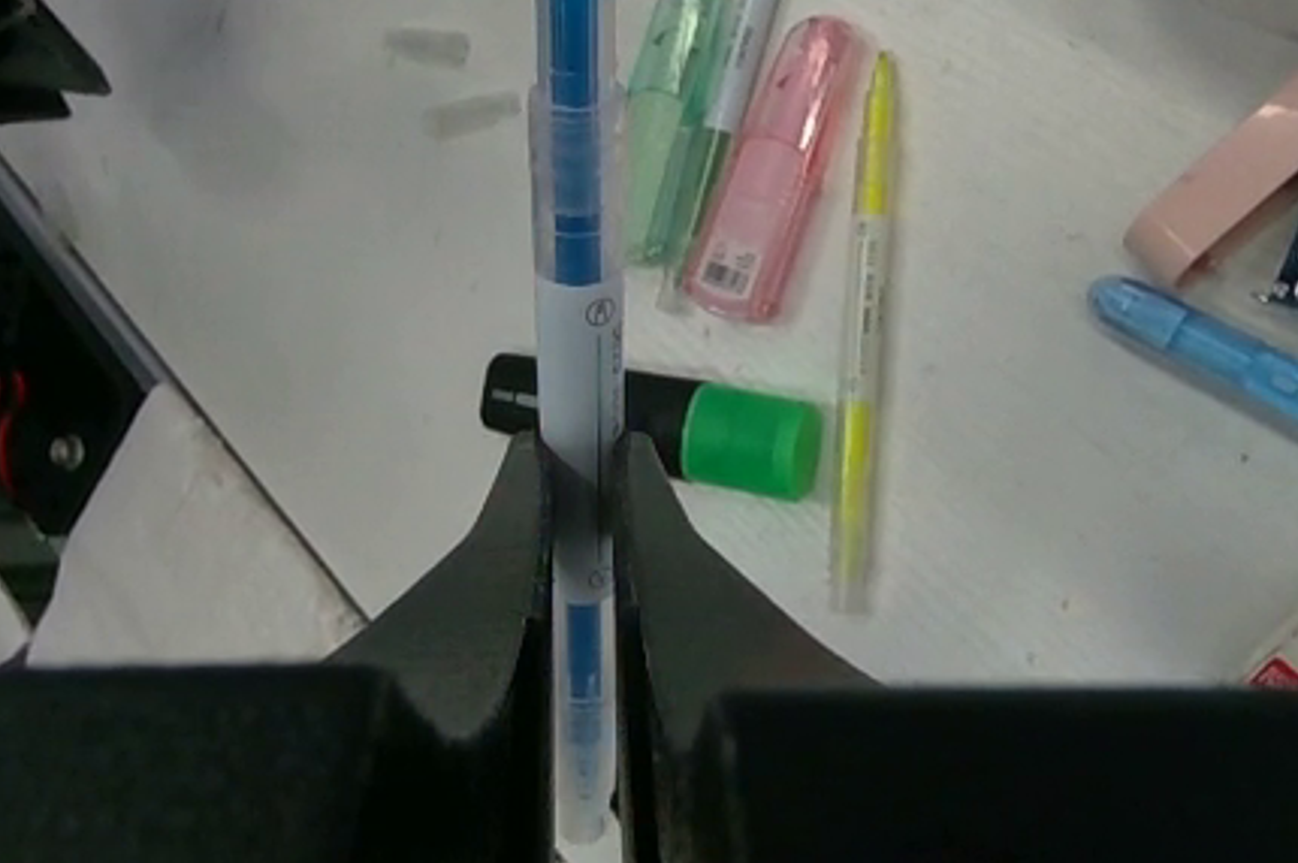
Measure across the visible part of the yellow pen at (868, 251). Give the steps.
Actual size ≈ 14.5 cm
Opposite edges: (846, 611), (881, 54)
Size in pixels = √((881 - 846)² + (611 - 54)²) = 558 px
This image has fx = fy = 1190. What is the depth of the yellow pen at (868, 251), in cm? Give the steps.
Distance from the camera = focal length × actual size / size in pixels = 1190 × 14.5 / 558 = 30.9 cm
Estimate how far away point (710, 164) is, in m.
0.335
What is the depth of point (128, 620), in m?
0.437
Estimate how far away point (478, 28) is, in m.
0.395
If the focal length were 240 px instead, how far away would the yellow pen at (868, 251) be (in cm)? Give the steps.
Distance from the camera = focal length × actual size / size in pixels = 240 × 14.5 / 558 = 6.2 cm
